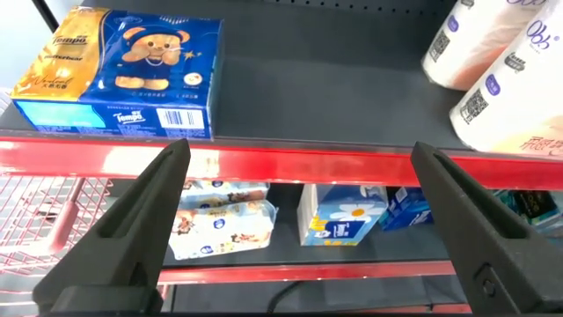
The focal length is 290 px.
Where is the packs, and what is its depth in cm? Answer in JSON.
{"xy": [501, 79], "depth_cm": 27.0}
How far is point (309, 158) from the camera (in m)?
0.302
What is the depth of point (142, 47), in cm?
28.0
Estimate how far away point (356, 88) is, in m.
0.365
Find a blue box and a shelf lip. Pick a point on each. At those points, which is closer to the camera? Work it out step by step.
Blue box: pixel (132, 70), depth ~ 26.1 cm
Shelf lip: pixel (290, 164), depth ~ 30.2 cm
Comparison: 26.1 < 30.2
Closer to the camera: blue box
